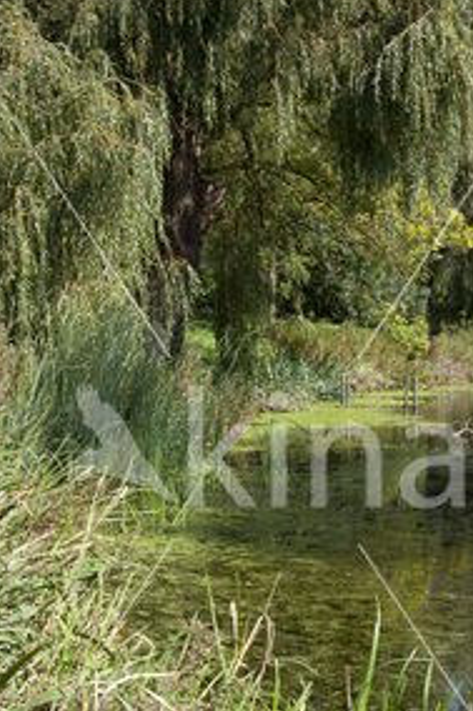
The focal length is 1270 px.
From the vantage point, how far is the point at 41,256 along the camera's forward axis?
29.3ft

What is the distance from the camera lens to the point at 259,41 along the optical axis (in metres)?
10.5

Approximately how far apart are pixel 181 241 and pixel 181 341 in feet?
3.75

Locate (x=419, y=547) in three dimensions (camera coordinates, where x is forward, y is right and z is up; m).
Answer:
(7.83, 1.14, -1.19)

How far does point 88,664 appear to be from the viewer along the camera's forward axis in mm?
2648

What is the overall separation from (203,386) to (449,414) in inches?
333

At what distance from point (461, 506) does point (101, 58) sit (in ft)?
14.4

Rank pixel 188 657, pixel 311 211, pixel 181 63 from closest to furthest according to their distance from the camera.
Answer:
1. pixel 188 657
2. pixel 181 63
3. pixel 311 211

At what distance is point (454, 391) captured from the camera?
22.4 m

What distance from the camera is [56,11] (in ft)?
33.2

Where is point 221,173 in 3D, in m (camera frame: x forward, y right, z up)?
(12.85, -0.15, 1.80)

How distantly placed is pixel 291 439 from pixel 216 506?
15.9 feet

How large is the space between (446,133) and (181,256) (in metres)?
2.99

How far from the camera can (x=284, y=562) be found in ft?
22.9

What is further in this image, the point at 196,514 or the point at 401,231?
the point at 401,231

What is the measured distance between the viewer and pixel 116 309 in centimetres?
916

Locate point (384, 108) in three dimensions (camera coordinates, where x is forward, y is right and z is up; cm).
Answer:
(1078, 124, 205)

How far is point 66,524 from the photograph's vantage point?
356cm

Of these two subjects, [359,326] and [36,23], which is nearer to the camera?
[36,23]

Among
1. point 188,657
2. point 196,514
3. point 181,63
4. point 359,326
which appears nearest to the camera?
point 188,657

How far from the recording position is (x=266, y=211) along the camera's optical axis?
45.0 ft

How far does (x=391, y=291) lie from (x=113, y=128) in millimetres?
11938
